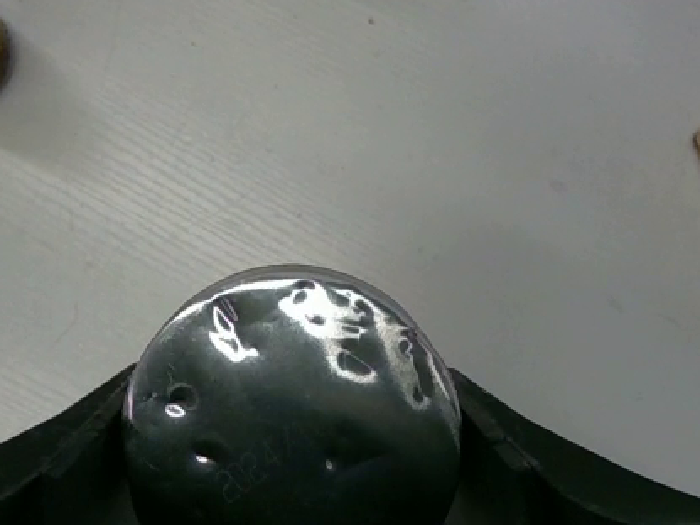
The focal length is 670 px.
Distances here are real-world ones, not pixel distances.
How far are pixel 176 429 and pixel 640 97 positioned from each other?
0.241 meters

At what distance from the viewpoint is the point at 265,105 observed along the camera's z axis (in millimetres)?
258

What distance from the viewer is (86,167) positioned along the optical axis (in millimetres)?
249

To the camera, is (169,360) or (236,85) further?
(236,85)

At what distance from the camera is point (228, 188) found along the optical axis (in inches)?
10.03

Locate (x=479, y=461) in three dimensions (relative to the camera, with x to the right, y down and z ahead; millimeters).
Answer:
(20, 31, 105)

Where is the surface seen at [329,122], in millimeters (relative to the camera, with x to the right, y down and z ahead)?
(-8, -54, 261)

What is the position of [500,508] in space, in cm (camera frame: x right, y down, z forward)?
(2.1, 3.5, 9.5)

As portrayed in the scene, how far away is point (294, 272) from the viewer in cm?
11.1

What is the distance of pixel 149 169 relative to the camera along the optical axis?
0.252 m

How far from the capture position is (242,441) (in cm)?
10.2

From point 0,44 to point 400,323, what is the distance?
20.9cm

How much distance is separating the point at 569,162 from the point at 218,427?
0.209 m

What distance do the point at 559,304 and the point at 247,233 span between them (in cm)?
12.4

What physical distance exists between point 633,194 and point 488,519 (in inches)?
8.02

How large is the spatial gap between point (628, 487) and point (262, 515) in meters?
0.053

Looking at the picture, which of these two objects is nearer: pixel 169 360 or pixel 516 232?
pixel 169 360

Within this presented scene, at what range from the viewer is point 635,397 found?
266 mm

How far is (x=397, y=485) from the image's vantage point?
10.4 cm

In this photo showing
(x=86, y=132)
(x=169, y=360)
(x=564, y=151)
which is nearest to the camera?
(x=169, y=360)

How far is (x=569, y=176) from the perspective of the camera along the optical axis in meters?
0.270

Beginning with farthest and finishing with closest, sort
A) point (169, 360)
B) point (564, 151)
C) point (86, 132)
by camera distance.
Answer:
point (564, 151)
point (86, 132)
point (169, 360)
